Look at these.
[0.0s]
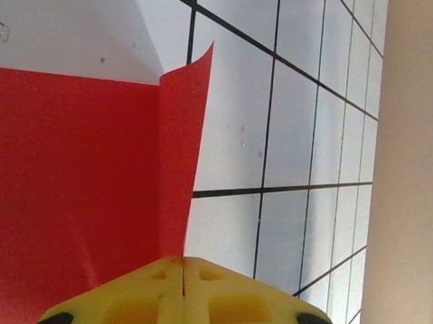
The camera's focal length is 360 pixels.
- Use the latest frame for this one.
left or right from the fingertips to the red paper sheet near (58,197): left
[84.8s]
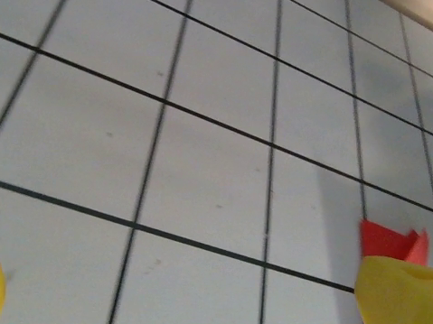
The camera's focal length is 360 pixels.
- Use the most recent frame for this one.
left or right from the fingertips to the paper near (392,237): right
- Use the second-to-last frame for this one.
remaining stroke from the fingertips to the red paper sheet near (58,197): 1.5 in
